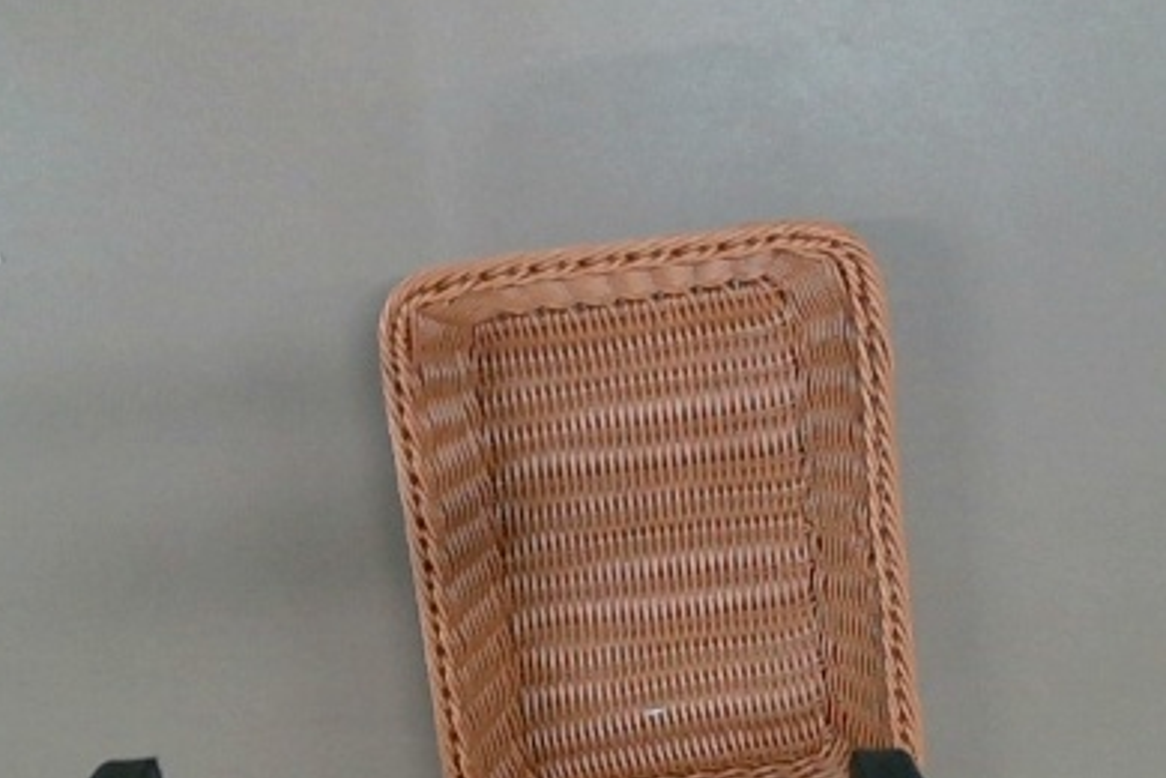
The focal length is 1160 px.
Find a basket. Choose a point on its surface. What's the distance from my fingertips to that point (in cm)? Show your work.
Where the fingertips would meet: at (511, 773), depth ≈ 16.4 cm
Basket: at (644, 429), depth ≈ 62.3 cm
Ahead = object depth − fingertip depth = 62.3 − 16.4 = 45.9 cm
Right of the fingertips ≈ 4.1 cm
Down from the fingertips ≈ -1.8 cm
Total distance = √(ahead² + right² + down²) = √(45.9² + 4.1² + (-1.8)²) = 46.1 cm
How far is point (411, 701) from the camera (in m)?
0.655
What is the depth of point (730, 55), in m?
0.594
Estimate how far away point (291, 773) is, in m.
0.664
